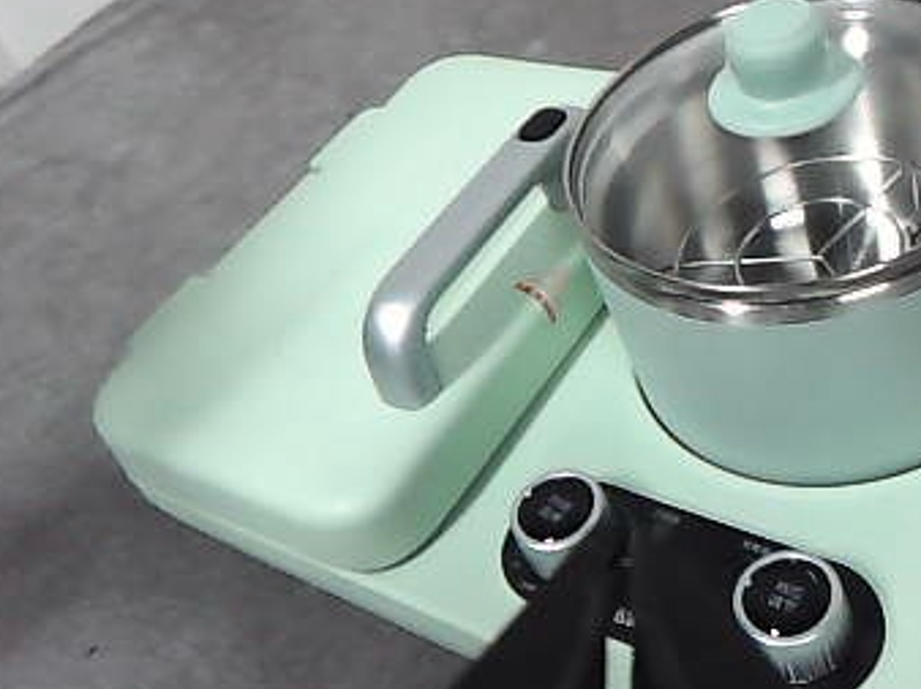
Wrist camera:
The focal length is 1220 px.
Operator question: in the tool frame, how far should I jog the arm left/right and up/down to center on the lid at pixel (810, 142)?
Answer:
Right by 62 millimetres and down by 25 millimetres.
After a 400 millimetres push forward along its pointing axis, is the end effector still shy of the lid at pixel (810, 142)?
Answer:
Nope.
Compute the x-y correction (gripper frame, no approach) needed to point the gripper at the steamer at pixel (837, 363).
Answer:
Right by 67 millimetres and down by 82 millimetres.
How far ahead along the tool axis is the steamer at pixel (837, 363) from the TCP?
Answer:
229 millimetres.
